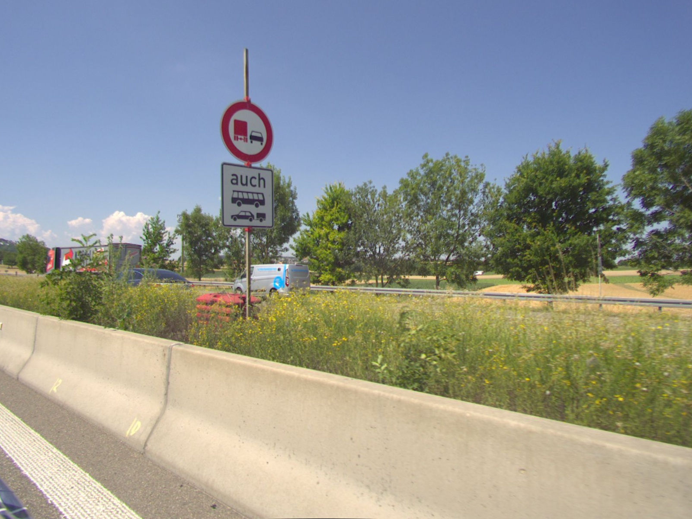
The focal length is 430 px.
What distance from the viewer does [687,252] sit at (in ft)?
66.3

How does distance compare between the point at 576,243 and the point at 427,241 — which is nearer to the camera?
the point at 576,243

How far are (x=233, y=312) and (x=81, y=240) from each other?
2.80 metres

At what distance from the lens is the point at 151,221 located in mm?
49186

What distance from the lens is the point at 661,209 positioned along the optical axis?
2106 centimetres

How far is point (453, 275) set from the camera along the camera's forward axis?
2585cm

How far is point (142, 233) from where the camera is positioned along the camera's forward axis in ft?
161

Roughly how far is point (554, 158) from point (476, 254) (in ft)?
19.9

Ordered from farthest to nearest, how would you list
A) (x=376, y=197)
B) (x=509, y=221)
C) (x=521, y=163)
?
1. (x=376, y=197)
2. (x=509, y=221)
3. (x=521, y=163)

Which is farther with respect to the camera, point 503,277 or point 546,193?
point 503,277

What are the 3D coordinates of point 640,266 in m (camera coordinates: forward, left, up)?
(20.25, -13.33, -0.30)

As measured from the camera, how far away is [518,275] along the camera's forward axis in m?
23.1

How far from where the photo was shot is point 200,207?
145 ft

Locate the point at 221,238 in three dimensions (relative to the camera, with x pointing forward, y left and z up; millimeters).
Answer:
(38494, 11243, 1856)

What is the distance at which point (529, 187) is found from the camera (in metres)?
22.1

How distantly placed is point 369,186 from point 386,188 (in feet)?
4.26

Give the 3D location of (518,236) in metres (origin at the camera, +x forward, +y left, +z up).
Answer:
(22.97, -8.97, 1.17)

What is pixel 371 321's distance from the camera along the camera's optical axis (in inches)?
544

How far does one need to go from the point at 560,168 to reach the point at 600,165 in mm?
2491

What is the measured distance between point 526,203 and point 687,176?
270 inches

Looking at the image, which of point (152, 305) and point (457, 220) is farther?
point (457, 220)

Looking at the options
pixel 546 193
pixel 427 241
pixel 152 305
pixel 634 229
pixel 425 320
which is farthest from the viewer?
pixel 427 241

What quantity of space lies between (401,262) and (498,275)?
7.95 metres
